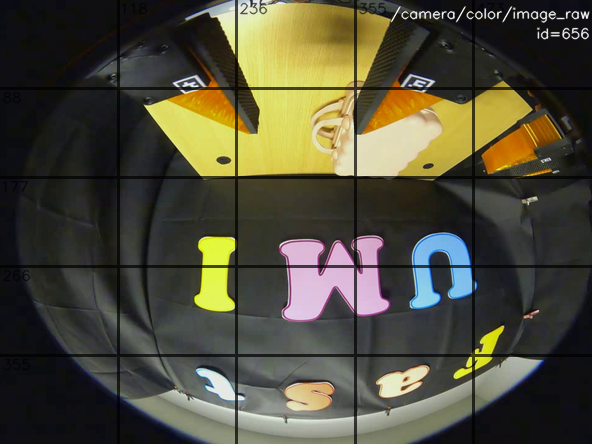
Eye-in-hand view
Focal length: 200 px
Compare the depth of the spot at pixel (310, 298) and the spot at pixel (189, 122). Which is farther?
The spot at pixel (310, 298)
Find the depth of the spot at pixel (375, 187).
About 77.2 cm
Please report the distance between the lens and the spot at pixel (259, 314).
About 60.8 cm
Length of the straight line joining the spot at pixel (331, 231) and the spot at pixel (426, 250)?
About 37.9 cm
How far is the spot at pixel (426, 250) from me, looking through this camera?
About 62.2 cm
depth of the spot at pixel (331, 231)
About 69.4 cm
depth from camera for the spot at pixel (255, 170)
About 79.2 cm
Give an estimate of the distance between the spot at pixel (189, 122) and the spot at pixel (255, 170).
About 38.0 cm
